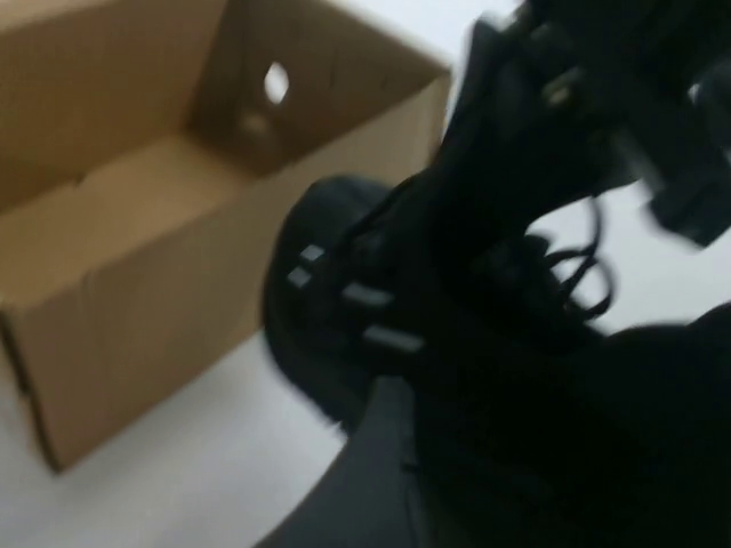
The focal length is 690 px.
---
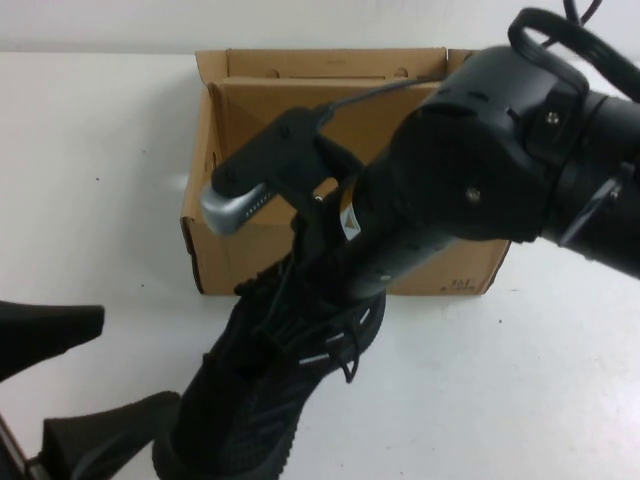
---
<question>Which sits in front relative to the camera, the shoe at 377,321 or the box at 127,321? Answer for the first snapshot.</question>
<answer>the shoe</answer>
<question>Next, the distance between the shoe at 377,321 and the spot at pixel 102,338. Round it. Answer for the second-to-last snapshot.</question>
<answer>around 0.17 metres</answer>
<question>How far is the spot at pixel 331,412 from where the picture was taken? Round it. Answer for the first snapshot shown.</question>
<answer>around 0.23 metres</answer>
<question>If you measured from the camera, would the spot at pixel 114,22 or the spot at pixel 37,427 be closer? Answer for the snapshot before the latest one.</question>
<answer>the spot at pixel 37,427</answer>
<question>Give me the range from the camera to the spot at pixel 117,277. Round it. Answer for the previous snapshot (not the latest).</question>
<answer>around 0.31 metres</answer>
